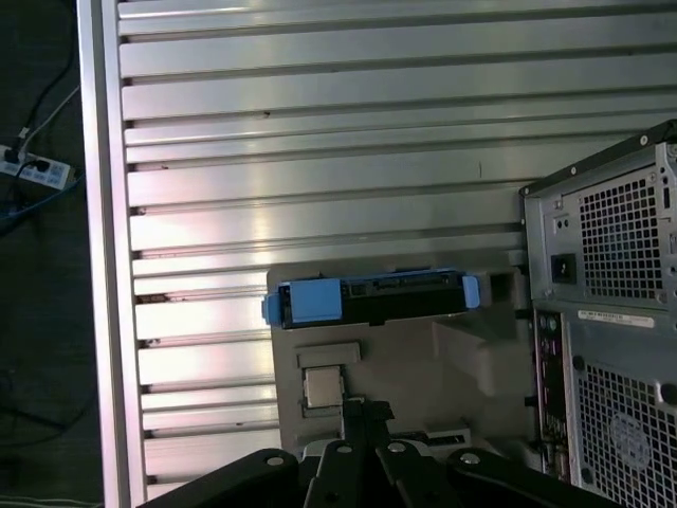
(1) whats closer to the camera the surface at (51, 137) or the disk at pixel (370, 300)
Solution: the disk at pixel (370, 300)
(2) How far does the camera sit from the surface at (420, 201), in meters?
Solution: 0.384 meters
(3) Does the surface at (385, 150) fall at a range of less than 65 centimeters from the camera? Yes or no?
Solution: yes
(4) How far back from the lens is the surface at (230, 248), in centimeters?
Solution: 38.0 centimeters
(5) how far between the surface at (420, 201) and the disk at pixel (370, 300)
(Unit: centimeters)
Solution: 18.6 centimeters
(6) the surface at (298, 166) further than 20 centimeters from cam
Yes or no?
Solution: yes
